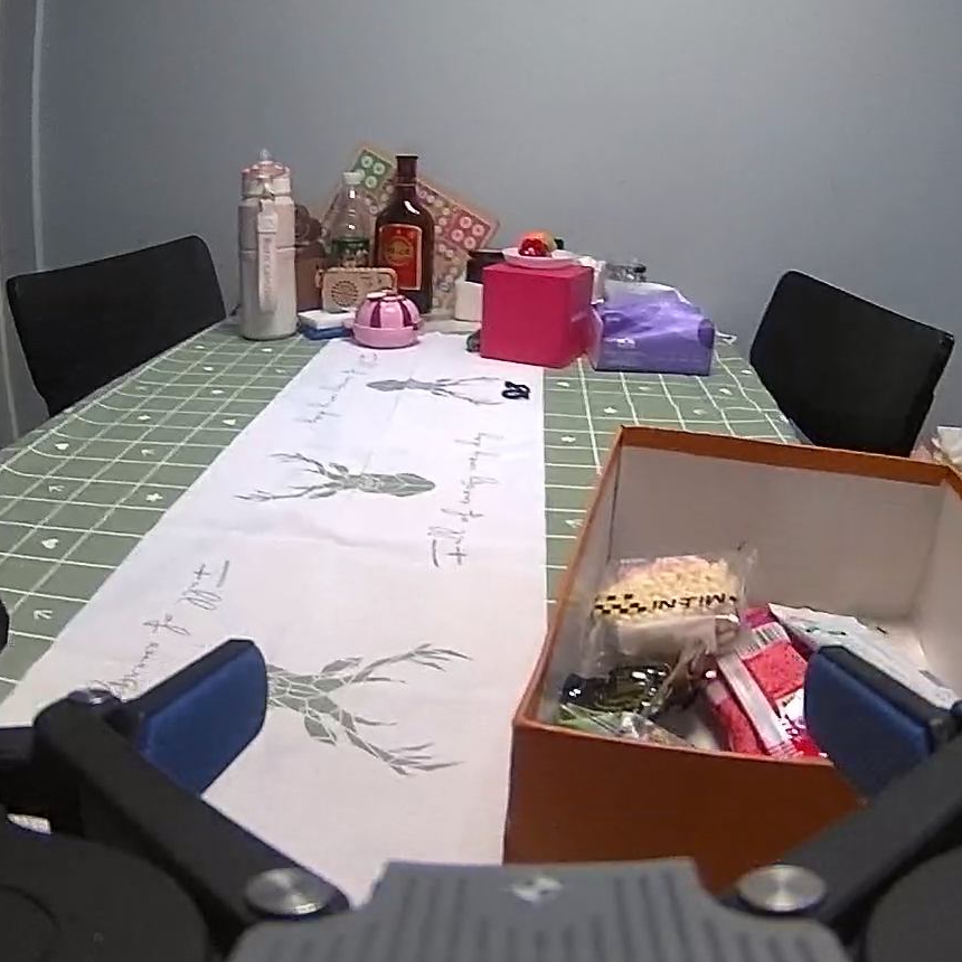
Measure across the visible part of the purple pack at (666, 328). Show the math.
True size ≈ 14.5 cm
Opposite edges: (600, 326), (714, 331)
Size in pixels = √((714 - 600)² + (331 - 326)²) = 114 px
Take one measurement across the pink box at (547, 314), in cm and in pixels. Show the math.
True size ≈ 14.5 cm
Opposite edges: (482, 313), (592, 316)
Size in pixels = √((592 - 482)² + (316 - 313)²) = 110 px
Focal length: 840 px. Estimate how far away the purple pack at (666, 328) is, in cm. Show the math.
Depth = focal length · true size / size in pixels = 840 · 14.5 / 114 = 106.8 cm
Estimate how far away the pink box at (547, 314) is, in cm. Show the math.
Depth = focal length · true size / size in pixels = 840 · 14.5 / 110 = 110.7 cm
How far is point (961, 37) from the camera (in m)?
1.17
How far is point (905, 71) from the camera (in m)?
1.20
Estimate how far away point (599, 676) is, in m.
0.42
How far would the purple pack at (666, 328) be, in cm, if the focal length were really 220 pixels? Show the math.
Depth = focal length · true size / size in pixels = 220 · 14.5 / 114 = 28.0 cm
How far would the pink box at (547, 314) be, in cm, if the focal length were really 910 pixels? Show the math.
Depth = focal length · true size / size in pixels = 910 · 14.5 / 110 = 120.0 cm
